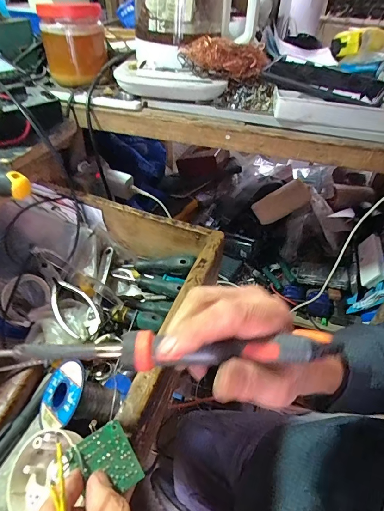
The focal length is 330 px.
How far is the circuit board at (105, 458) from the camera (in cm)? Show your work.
Endpoints: (86, 436), (124, 494)
True size ≈ 4.8 cm
Size in the image = √((124 - 86)² + (494 - 436)²) = 69 px
Distance from the camera = focal length × true size / size in the image = 330 × 4.8 / 69 = 23.0 cm
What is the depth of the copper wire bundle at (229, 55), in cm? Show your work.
Endpoints: (180, 48), (266, 67)
True size ≈ 12.6 cm
Size in the image = √((266 - 180)² + (67 - 48)²) = 88 px
Distance from the camera = focal length × true size / size in the image = 330 × 12.6 / 88 = 47.2 cm
